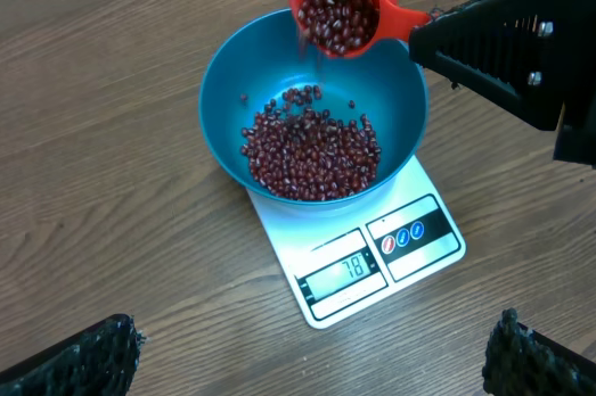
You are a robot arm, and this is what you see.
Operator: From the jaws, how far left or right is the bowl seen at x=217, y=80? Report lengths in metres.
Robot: 0.078 m to the left.
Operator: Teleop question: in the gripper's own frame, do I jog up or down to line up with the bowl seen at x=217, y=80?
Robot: Up.
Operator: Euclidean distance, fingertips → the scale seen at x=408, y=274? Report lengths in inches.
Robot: 9.3 in.
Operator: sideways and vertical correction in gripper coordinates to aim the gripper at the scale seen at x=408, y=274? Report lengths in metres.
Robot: 0.077 m to the right, 0.120 m down.
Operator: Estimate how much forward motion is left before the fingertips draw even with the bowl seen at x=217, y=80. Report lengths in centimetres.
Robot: 22.8 cm.
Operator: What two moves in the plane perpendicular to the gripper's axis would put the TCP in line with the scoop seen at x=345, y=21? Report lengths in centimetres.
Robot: 1.6 cm to the right, 7.4 cm up.
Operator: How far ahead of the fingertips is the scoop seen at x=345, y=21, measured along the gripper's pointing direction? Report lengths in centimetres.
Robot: 16.0 cm.
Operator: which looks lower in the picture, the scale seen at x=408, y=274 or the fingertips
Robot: The fingertips.
